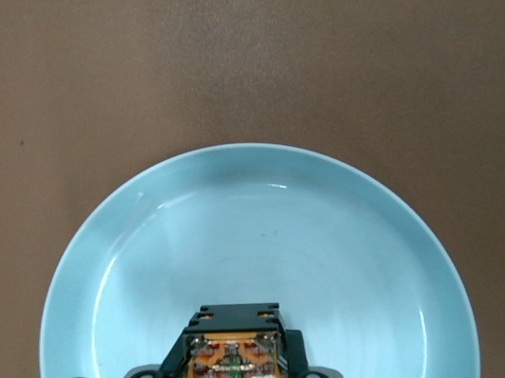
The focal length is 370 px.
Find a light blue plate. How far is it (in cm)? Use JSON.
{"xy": [234, 224], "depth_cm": 16.5}
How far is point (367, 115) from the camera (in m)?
0.166
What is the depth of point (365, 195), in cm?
15.4
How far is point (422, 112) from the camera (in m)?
0.164
